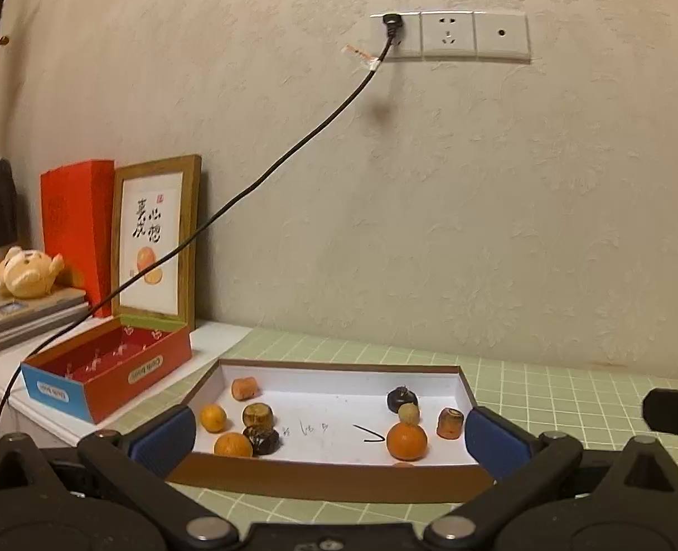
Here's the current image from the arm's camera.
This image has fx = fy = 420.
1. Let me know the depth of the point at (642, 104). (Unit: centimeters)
about 49.1 cm
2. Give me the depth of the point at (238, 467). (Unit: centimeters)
about 34.0 cm
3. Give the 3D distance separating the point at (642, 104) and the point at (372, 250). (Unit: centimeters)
about 53.3 cm
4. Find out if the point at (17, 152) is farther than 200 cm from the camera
no
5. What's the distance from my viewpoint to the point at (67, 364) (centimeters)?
about 56.4 cm
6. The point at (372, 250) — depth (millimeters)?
about 707 mm
